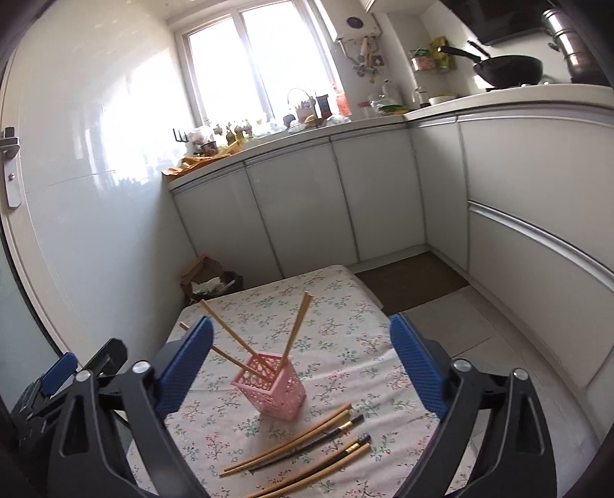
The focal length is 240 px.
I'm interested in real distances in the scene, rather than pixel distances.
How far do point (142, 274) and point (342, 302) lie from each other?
2.244ft

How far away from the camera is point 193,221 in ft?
3.526

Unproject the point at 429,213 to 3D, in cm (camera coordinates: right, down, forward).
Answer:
(63.4, -19.9, 105.5)

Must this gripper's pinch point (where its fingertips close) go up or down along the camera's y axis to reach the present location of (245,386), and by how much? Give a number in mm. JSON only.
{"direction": "down", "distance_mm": 157}

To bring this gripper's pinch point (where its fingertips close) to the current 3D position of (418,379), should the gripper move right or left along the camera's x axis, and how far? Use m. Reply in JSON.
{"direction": "right", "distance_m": 0.045}

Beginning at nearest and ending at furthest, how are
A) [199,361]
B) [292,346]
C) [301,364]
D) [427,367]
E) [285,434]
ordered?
[427,367] → [199,361] → [285,434] → [301,364] → [292,346]

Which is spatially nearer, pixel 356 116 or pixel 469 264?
pixel 469 264

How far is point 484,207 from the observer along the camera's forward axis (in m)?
0.620

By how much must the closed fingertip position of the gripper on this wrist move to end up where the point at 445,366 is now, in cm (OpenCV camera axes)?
(5.1, 0.5, -6.1)

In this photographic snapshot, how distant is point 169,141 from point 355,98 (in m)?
1.213

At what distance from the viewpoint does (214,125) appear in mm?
1422

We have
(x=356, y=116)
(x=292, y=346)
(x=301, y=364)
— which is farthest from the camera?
(x=356, y=116)

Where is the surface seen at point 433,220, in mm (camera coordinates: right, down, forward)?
(645, -163, 1043)

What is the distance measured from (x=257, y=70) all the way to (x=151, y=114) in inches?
35.75

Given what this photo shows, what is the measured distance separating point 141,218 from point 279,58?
149.0cm

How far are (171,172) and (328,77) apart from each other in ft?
4.177

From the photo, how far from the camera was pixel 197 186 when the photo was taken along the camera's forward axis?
101.1 cm

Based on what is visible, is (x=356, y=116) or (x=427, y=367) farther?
(x=356, y=116)

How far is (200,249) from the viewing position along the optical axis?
44.49 inches

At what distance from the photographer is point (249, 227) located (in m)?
1.100

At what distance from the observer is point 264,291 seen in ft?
2.373

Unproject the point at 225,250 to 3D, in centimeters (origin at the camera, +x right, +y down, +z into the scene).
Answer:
(-38.4, -1.6, 113.7)

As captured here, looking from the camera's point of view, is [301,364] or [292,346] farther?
[292,346]

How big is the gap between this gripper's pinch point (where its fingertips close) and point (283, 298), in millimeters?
550

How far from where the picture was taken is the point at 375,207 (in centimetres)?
109.7

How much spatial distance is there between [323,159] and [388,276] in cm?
65.8

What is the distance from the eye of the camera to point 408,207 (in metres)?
1.103
